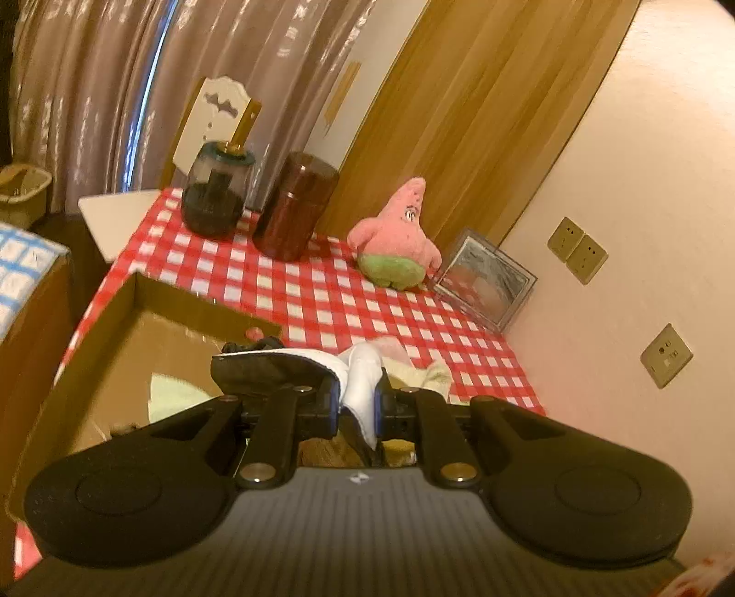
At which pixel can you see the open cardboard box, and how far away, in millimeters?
[115,331], 339 millimeters

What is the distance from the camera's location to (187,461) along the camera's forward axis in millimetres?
58

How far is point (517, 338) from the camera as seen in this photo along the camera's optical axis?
2.577 ft

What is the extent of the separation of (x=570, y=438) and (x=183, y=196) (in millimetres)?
651

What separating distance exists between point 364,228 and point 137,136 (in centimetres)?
132.7

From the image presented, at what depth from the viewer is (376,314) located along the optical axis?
0.66m

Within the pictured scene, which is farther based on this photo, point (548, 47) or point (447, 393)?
point (548, 47)

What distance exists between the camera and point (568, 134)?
71.8cm

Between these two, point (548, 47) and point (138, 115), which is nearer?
point (548, 47)

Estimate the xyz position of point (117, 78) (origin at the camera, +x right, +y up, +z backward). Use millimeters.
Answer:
(-1077, 946, -1021)

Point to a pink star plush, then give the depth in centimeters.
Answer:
(395, 244), 68.3 centimeters

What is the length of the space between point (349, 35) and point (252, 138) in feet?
2.06

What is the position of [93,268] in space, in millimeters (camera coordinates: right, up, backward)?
(-1208, 100, -1219)

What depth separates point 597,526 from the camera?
35mm

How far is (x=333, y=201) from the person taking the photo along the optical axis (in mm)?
756

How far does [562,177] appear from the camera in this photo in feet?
2.45

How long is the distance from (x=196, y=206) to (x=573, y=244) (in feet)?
2.64

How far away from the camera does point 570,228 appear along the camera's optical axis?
700 mm

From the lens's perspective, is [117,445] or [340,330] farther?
[340,330]
